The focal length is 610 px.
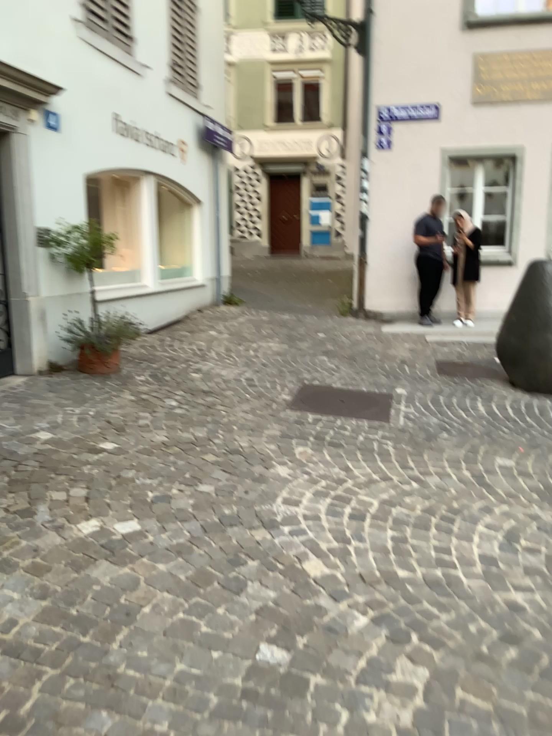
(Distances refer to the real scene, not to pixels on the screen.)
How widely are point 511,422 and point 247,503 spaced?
271 centimetres

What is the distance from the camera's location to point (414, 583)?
2.58 meters

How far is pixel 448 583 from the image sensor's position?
2.62 m

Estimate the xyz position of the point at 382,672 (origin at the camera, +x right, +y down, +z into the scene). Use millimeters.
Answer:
(352, 1025, 2029)

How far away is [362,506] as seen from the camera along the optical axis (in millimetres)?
3250

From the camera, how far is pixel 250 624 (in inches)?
86.7

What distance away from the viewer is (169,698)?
1834 mm

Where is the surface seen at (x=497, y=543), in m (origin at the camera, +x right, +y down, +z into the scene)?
(1.10, 0.88, 3.02)

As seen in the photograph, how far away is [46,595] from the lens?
2.25 metres

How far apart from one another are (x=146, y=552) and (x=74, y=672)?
71cm

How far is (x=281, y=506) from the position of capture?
10.4ft

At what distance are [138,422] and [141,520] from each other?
1486 millimetres

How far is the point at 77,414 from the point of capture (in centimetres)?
434

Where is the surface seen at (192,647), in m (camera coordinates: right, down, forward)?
(-0.29, 0.95, 2.06)

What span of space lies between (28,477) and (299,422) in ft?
6.59

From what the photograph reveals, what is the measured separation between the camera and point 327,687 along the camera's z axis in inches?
76.3

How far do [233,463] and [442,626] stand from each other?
168cm

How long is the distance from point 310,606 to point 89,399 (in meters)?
2.93
